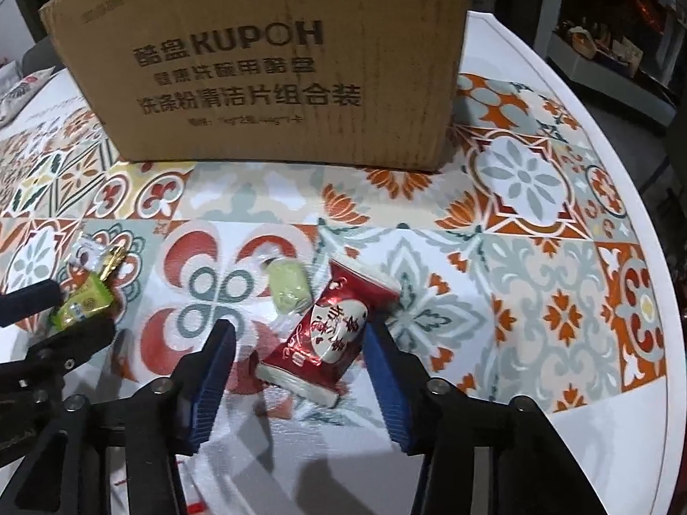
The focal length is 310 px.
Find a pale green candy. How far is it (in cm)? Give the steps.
Location: (290, 290)
Endpoints: (270, 288), (307, 280)
Apparent span = √((307 − 270)² + (288 − 280)²) = 38 px
Real span ≈ 1.9 cm
Distance = focal length × real span ÷ apparent span = 310 × 1.9 ÷ 38 = 15.5 cm
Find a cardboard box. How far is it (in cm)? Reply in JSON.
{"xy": [301, 30], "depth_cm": 11.1}
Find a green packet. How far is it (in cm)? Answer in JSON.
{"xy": [91, 299], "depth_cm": 14.8}
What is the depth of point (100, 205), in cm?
20.2
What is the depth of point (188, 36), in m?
0.119
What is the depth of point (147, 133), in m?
0.186
